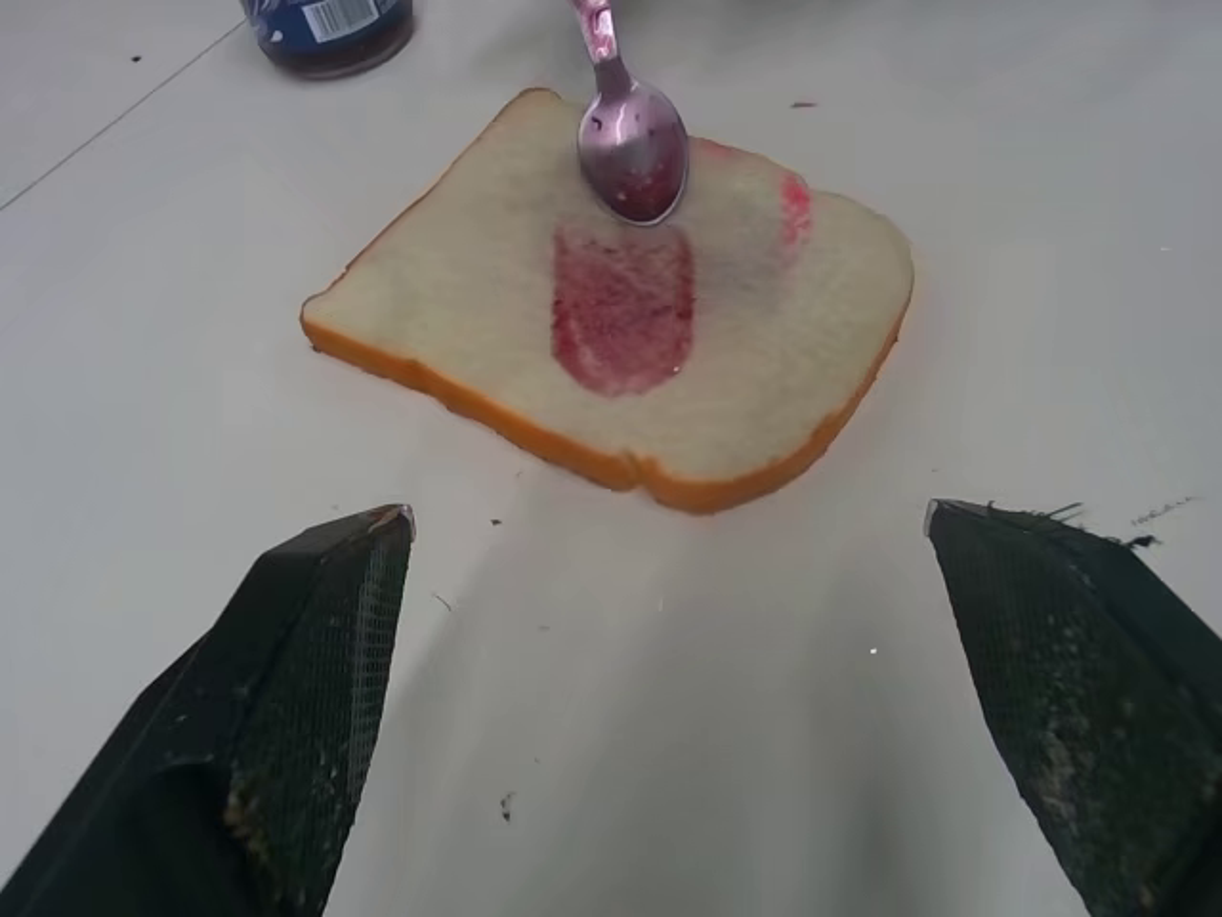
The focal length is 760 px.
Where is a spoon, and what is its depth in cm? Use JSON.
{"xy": [631, 134], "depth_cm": 18.0}
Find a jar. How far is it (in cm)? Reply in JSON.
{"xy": [319, 39], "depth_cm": 25.4}
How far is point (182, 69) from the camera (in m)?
0.29
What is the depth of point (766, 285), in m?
0.18
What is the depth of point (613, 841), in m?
0.13
